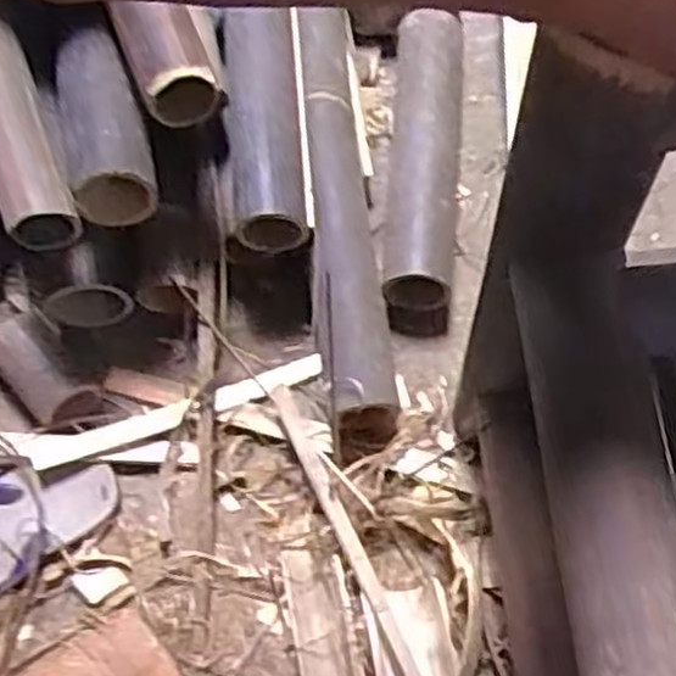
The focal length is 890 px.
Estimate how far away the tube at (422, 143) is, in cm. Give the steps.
Opposite edges: (432, 11), (415, 312)
Actual size ~ 29.0 cm
Size in the image = sqrt((432 - 415)**2 + (312 - 11)**2) = 301 px
Distance from the camera = focal length * actual size / size in the image = 890 * 29.0 / 301 = 85.7 cm
